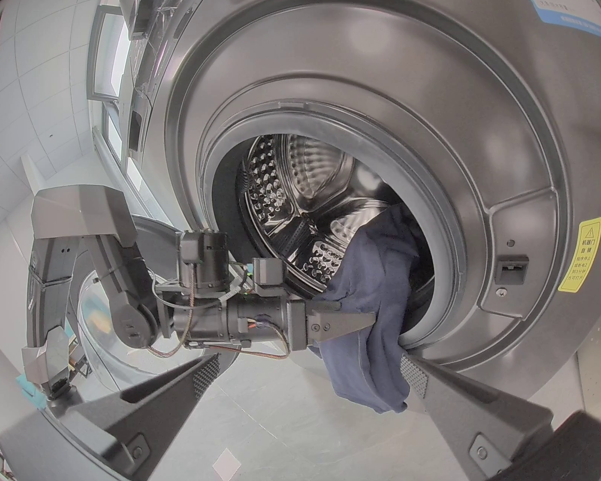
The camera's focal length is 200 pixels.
**Question:** Point <480, 199> or point <366, 433>: which one is farther away from the camera?
**Answer:** Point <366, 433>

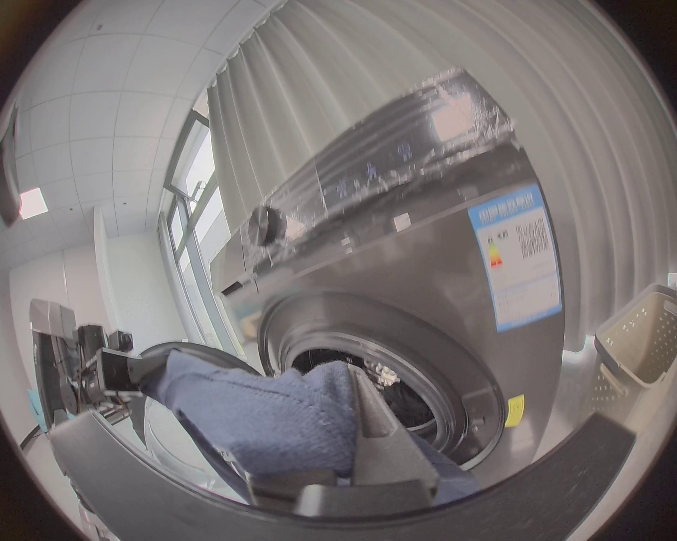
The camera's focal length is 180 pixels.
**Question:** Point <395, 107> or point <395, 327>: which one is farther away from the camera?
**Answer:** Point <395, 327>

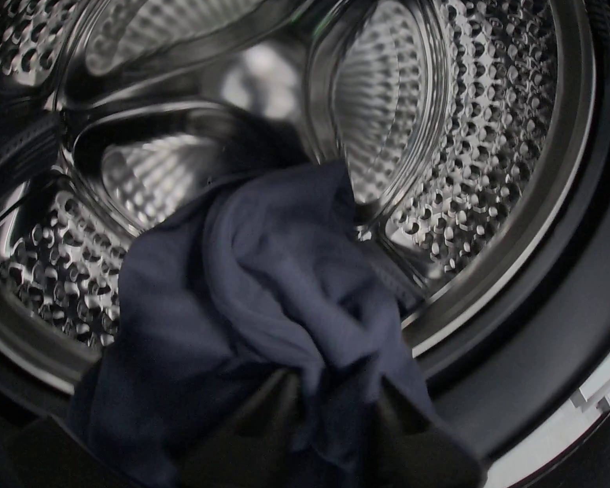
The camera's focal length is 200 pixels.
**Question:** Point <411, 77> or point <205, 96>: which one is farther away from the camera?
**Answer:** Point <411, 77>

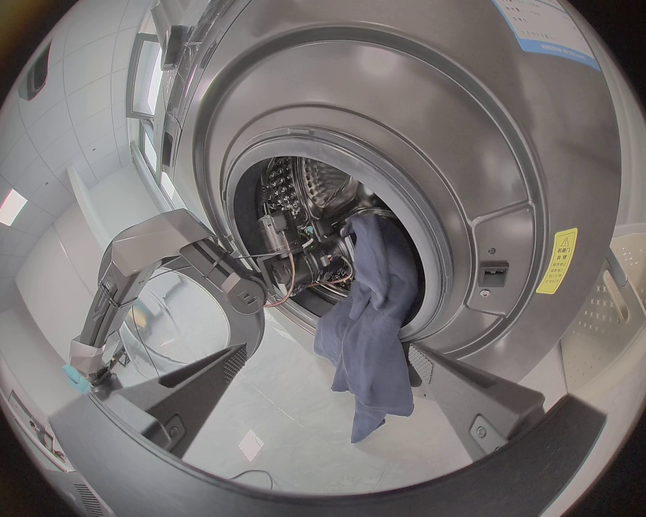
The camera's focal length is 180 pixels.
**Question:** Point <258, 237> or point <397, 335>: which one is farther away from the camera?
**Answer:** Point <258, 237>

